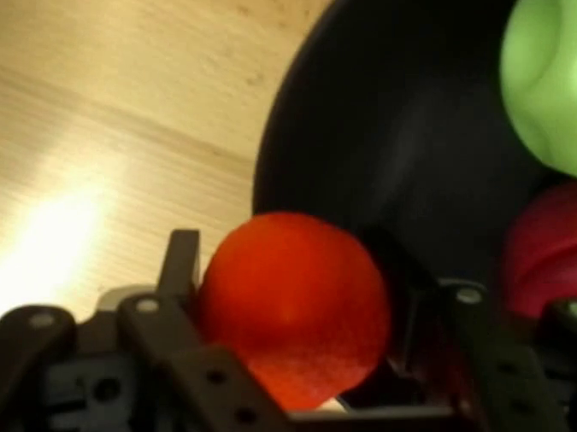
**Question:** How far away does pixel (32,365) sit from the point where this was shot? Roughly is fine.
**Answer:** About 0.10 metres.

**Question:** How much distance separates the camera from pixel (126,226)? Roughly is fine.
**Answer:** 0.24 metres, roughly.

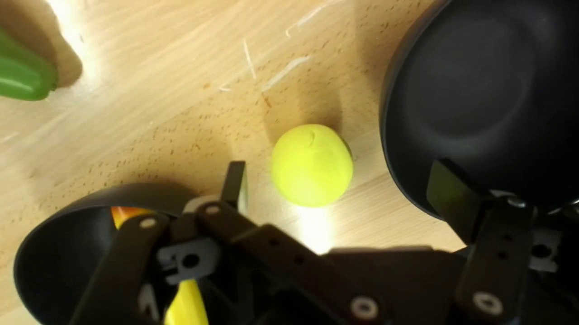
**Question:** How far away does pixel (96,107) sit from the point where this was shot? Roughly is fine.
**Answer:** About 0.25 metres.

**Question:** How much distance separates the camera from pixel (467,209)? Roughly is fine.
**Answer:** 0.13 metres, roughly.

